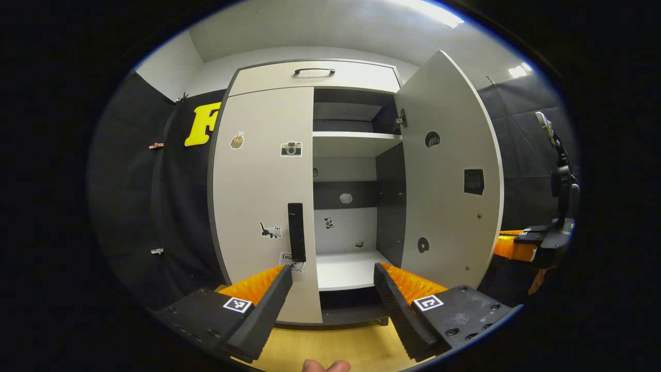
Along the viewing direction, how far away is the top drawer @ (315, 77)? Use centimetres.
about 36.5 centimetres
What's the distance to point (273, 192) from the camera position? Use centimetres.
about 34.8 centimetres
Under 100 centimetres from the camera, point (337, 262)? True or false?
true
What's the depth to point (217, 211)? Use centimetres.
about 33.5 centimetres
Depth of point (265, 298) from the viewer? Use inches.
about 3.2 inches
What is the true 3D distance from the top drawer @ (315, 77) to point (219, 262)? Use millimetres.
about 637 millimetres
